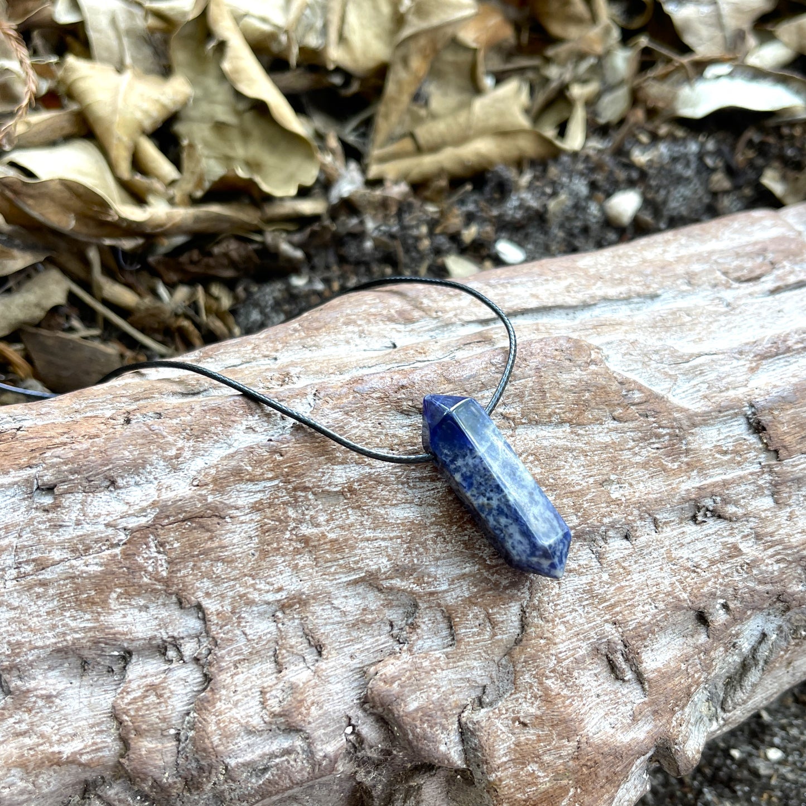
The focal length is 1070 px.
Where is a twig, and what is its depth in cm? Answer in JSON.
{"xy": [117, 319], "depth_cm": 25.1}
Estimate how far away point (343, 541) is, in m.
0.20
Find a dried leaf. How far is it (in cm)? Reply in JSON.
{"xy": [467, 157], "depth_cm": 27.6}
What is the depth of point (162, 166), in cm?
24.5
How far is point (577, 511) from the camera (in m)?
0.20
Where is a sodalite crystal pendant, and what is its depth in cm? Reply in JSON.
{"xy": [495, 485], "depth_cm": 18.9}
